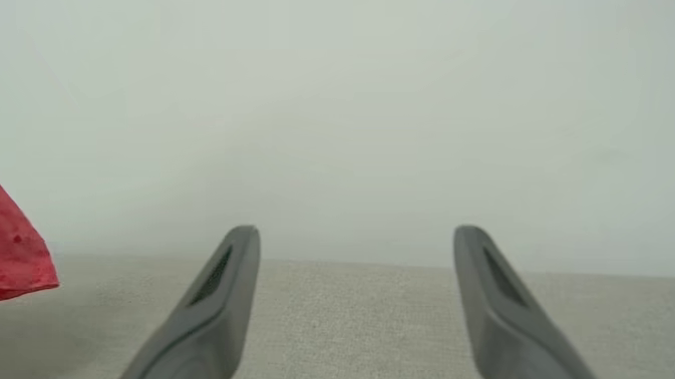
**What's the z-distance of point (593, 147) from the camera? [metres] Roughly is fine. Number only.**
0.58

**Which is nearer to the camera, would you say: point (120, 261) or point (6, 339)?**
point (6, 339)

**I'd like the distance from the camera to point (364, 375). [metres] Roughly is fine. Number only.**
0.35

**How far away from the viewer does point (602, 267) sit? [metres] Roughly is fine. Number only.**
0.63

**Point (251, 34) — depth? [metres] Roughly is fine. Number only.**
0.63

**Depth estimate for point (444, 303), please. [metres] Roughly is fine. Number only.**
0.43

**What's the distance between point (602, 267) and point (593, 147)? [metres] Roughly is fine. Number only.**
0.17

